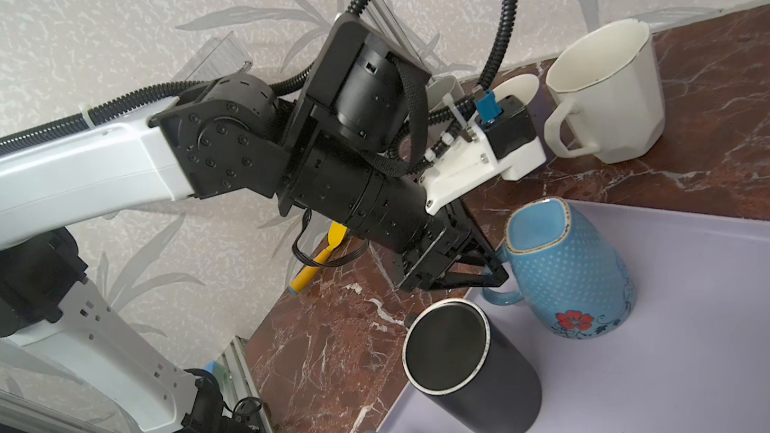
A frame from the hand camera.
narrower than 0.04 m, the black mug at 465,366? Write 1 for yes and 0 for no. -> 0
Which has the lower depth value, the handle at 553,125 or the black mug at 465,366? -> the black mug
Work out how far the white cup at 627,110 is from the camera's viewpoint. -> 0.331 m or so.
